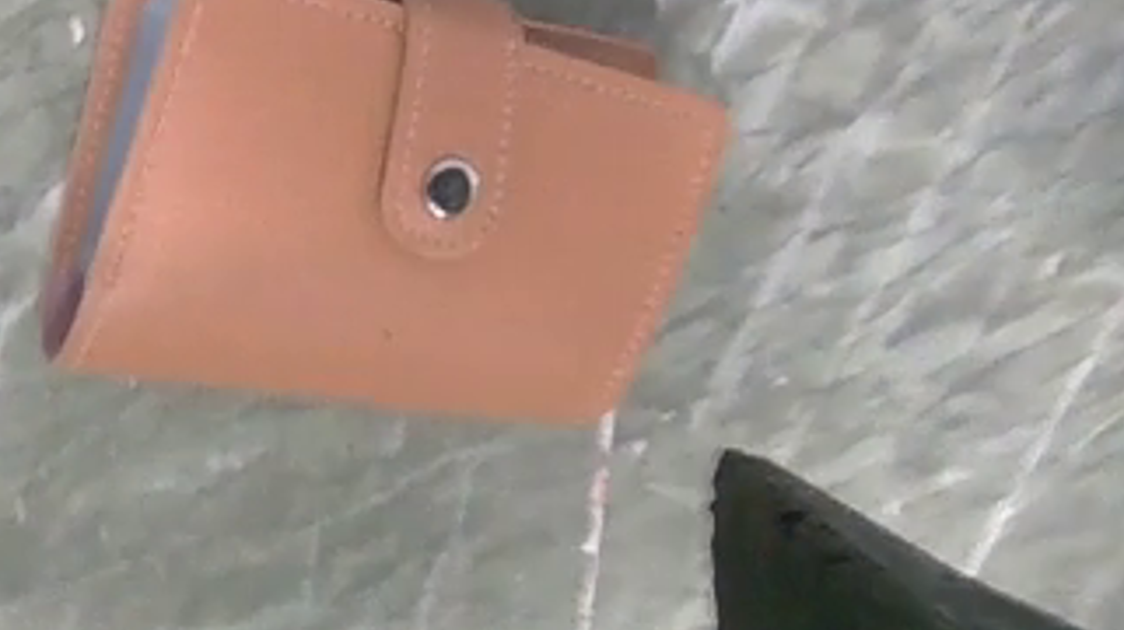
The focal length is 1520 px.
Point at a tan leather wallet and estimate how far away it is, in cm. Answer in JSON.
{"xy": [393, 176], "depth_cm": 24.5}
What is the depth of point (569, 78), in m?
0.253
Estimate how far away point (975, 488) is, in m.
0.376
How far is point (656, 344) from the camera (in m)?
0.319
